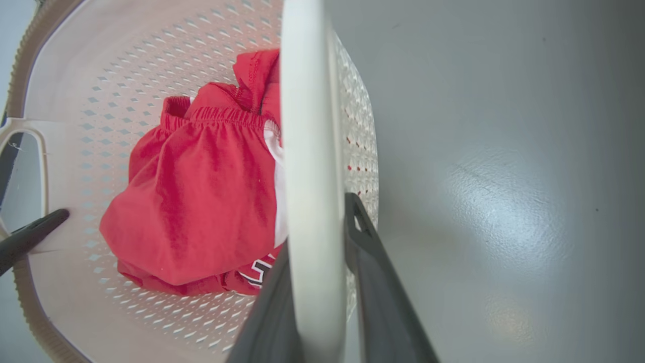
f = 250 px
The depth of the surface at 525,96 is 151 mm.
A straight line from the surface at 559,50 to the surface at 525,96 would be 32 mm long.
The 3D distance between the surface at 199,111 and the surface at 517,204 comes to 225 mm.
